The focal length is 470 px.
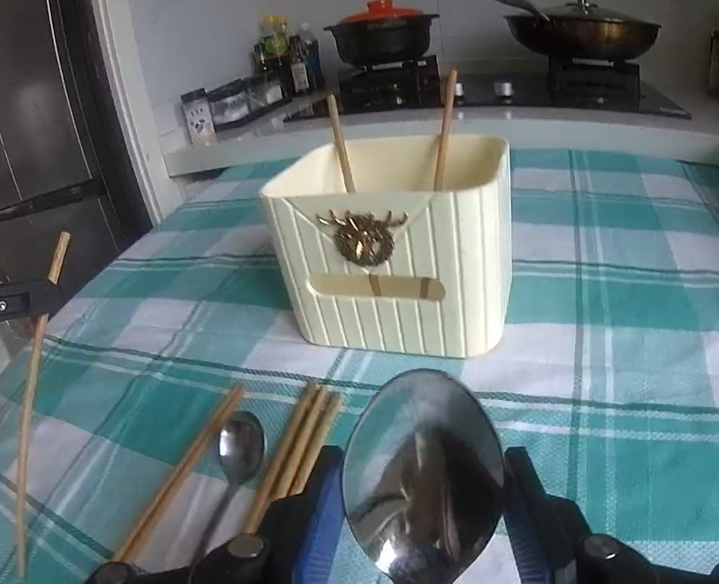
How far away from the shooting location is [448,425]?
0.11 meters

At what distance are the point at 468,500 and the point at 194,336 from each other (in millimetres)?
354

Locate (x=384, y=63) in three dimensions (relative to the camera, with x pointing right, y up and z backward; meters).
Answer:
(0.039, 0.490, -0.909)

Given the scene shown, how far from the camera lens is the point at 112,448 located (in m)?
0.31

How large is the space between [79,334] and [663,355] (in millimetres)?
565

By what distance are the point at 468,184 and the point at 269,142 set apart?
54.3 centimetres

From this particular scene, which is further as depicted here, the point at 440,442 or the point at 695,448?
the point at 695,448

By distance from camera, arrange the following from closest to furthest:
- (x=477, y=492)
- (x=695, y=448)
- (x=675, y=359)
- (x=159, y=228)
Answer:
(x=477, y=492)
(x=695, y=448)
(x=675, y=359)
(x=159, y=228)

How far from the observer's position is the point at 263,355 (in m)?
0.36

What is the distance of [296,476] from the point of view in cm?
25.6

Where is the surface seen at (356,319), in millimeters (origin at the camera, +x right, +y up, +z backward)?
(-2, -20, -331)

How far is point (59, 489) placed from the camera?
0.908ft

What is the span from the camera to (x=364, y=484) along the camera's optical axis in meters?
0.11

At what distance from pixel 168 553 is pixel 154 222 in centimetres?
82.4

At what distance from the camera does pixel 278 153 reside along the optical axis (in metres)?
0.81

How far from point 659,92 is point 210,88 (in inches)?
39.81

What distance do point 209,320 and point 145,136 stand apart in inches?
24.24

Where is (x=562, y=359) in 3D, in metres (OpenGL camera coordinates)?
(0.139, -0.045, -0.296)

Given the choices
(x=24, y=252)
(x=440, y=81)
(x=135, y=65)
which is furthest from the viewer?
(x=24, y=252)

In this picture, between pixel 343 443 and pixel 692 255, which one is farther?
pixel 692 255

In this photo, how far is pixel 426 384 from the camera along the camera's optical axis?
116 millimetres

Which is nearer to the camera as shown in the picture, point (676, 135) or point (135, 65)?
point (676, 135)

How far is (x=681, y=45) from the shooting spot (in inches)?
33.61
